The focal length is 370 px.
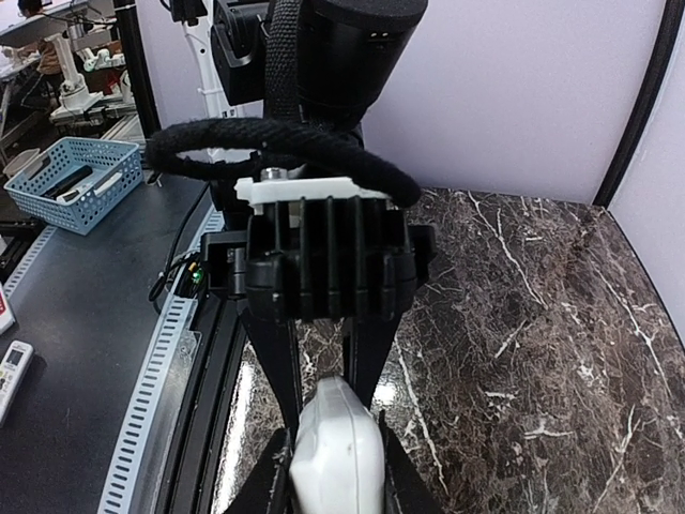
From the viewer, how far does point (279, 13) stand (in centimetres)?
11.6

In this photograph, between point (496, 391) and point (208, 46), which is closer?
point (208, 46)

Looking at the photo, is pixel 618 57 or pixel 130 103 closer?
pixel 618 57

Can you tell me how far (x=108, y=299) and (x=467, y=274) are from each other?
543 millimetres

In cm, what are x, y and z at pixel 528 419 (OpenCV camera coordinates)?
(23.3, 19.2, 36.6)

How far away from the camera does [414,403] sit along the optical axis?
1.281ft

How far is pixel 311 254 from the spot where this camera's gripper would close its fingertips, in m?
0.053

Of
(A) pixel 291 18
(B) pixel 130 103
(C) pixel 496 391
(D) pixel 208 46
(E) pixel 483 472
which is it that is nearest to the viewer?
(A) pixel 291 18

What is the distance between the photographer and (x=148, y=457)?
328 millimetres

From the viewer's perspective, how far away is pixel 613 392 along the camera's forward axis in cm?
37.6

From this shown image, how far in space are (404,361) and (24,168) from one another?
0.866 m

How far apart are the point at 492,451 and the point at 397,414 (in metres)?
0.119

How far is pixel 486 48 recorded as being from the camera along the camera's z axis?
0.530m

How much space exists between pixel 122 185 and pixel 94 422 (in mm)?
465

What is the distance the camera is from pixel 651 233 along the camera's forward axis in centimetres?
54.7

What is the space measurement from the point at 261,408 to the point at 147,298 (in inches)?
9.49

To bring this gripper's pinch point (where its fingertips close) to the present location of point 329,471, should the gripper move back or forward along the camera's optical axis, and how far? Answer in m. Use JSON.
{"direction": "back", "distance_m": 0.028}

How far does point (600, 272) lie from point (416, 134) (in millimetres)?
428

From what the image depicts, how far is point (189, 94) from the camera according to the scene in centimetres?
63.7

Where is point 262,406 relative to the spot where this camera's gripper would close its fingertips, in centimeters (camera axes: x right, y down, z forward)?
(-7.9, 11.5, 29.2)

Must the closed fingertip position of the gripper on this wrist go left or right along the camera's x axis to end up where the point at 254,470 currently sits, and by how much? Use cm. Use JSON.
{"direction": "left", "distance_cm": 1.8}

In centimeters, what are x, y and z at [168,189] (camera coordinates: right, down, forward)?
(-32.8, -13.8, 67.6)

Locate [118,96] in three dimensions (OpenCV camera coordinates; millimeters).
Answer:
(-706, -531, 988)

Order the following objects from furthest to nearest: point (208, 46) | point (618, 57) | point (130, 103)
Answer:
point (130, 103)
point (618, 57)
point (208, 46)

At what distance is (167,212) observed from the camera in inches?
24.48

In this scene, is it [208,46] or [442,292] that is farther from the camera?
[442,292]

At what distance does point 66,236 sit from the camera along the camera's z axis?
0.578 m
